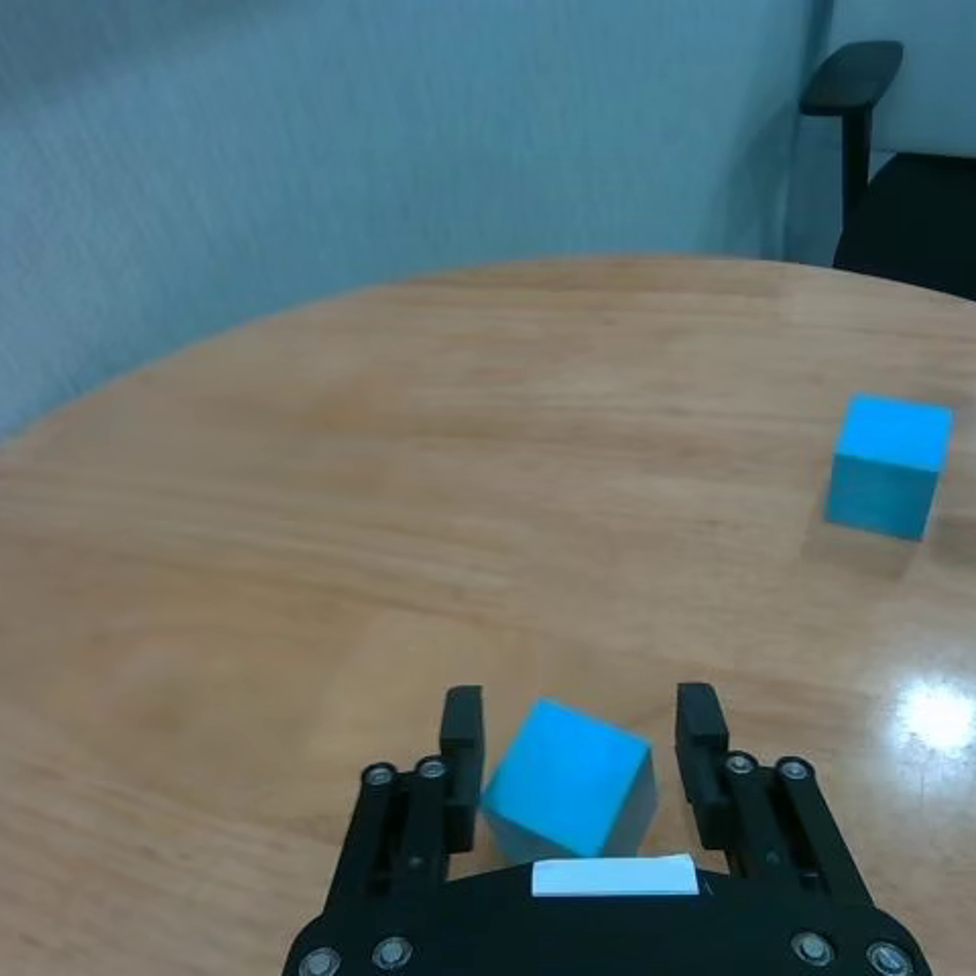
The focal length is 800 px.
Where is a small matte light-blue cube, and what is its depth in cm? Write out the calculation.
Position in the image: (889, 462)
Opposite edges: (873, 529), (903, 400)
Apparent size = √((903 − 873)² + (529 − 400)²) = 132 px
True size ≈ 4.1 cm
Distance from the camera = focal length × true size / apparent size = 800 × 4.1 / 132 = 24.8 cm
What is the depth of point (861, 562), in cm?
24.7
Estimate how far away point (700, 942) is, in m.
0.10
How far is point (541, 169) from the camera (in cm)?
67.5
